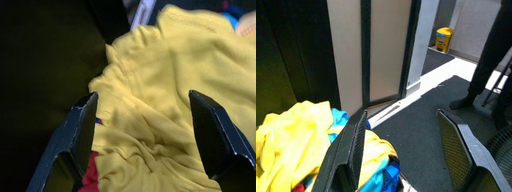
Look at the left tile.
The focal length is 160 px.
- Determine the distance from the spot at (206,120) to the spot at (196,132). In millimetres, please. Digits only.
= 17
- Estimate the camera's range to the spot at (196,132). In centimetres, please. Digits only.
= 9.9
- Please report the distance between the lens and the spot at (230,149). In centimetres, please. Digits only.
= 6.6
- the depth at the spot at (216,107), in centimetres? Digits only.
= 8.1
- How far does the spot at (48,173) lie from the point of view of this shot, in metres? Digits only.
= 0.060
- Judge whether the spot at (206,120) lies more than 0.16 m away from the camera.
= no
